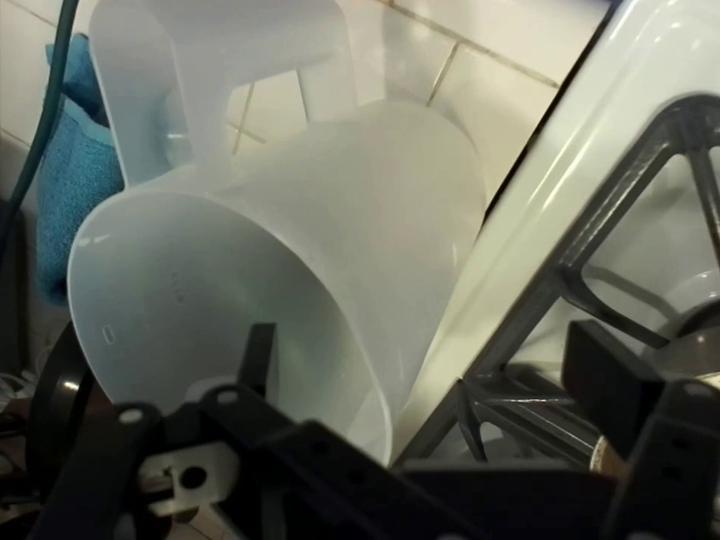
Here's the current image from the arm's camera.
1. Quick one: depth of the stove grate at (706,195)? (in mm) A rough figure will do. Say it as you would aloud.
two hundred seventy-four millimetres
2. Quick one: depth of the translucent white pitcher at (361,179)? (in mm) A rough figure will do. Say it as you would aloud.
two hundred four millimetres
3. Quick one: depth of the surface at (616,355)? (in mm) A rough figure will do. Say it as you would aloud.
one hundred forty millimetres
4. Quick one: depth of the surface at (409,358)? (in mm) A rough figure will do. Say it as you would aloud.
one hundred eighty-six millimetres
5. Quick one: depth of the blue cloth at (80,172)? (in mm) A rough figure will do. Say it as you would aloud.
three hundred thirty-three millimetres
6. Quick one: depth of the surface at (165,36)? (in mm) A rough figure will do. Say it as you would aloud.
one hundred thirty-eight millimetres
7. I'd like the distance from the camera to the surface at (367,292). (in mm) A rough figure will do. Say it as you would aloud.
one hundred sixty-six millimetres
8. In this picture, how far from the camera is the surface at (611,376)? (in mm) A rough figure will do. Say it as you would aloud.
one hundred forty-one millimetres
